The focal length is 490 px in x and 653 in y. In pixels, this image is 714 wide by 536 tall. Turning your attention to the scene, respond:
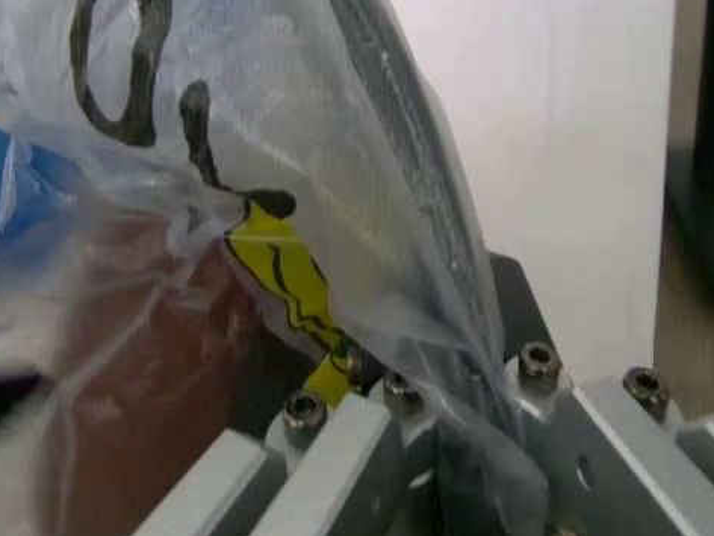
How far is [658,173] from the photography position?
48.0cm

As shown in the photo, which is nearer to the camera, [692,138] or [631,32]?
[631,32]

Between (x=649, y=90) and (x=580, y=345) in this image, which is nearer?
(x=649, y=90)

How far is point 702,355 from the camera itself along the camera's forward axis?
2.185 ft

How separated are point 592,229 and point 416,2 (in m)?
0.253

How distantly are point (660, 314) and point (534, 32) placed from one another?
0.490m

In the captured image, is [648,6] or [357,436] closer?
[357,436]

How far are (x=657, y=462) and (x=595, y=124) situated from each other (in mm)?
446

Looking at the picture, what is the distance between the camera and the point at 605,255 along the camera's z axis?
19.87 inches

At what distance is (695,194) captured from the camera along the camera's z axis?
0.804 m

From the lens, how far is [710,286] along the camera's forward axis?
2.400ft

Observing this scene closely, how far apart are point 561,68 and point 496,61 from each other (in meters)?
0.063

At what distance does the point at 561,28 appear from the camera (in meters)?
0.419

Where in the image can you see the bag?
(200, 106)

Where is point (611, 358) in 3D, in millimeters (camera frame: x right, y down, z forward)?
(295, 78, 553)

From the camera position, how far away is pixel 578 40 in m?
0.425

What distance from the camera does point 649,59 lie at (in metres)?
0.438

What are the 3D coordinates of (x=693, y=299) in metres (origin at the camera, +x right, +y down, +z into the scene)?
(0.529, 0.037, 0.741)
